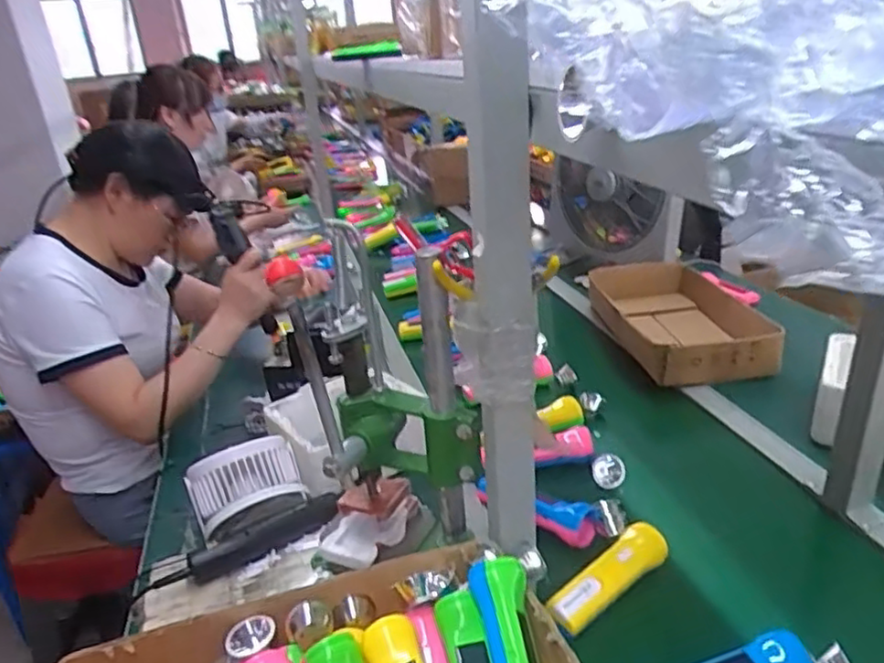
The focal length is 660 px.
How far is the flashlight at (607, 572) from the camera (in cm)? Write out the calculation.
Edge pixels: (555, 619), (660, 532)
Real size ≈ 14.5 cm
Apparent size = √((660 − 555)² + (619 − 532)²) = 136 px
Depth = focal length × real size ÷ apparent size = 660 × 14.5 ÷ 136 = 70.4 cm
